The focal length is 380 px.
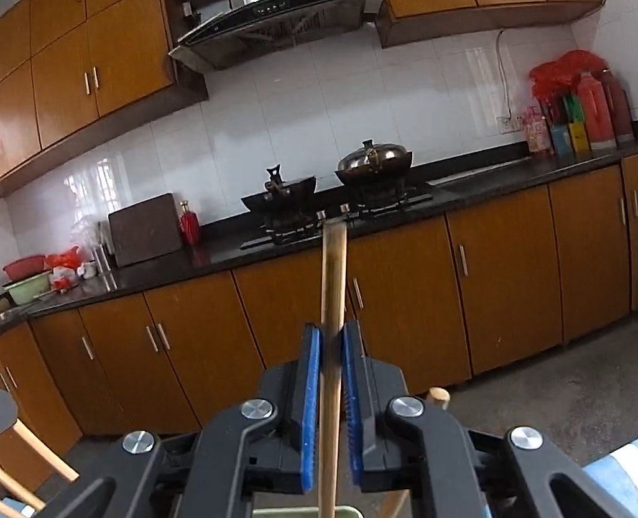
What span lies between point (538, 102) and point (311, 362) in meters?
1.983

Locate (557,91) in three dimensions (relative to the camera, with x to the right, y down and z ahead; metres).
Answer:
(1.119, -0.775, 1.423)

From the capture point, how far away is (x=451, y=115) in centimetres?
166.0

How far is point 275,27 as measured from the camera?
135.3 centimetres

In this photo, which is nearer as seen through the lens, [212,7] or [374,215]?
[374,215]

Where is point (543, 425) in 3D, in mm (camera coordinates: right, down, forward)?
(741, 570, 1041)

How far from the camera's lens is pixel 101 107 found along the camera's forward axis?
1392 mm

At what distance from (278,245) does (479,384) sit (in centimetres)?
95.7

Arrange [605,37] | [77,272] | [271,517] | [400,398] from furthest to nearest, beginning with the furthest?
1. [77,272]
2. [605,37]
3. [271,517]
4. [400,398]

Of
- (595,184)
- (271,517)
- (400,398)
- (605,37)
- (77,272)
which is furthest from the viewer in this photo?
(77,272)

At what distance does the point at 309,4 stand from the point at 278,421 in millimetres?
1498

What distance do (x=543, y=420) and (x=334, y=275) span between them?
1.324 meters

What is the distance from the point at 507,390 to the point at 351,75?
1.531 meters

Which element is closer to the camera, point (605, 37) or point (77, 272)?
point (605, 37)

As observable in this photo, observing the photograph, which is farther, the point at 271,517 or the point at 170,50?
the point at 170,50

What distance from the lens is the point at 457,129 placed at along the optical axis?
5.488 ft

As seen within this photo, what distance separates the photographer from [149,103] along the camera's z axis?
1472mm

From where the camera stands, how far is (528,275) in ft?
4.103

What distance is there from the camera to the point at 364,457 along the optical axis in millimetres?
70

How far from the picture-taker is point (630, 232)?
1172mm

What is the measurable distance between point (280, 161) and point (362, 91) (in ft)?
1.684

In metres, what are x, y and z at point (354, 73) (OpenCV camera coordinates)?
(0.161, -0.870, 1.651)

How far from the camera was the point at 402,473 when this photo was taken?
0.222ft
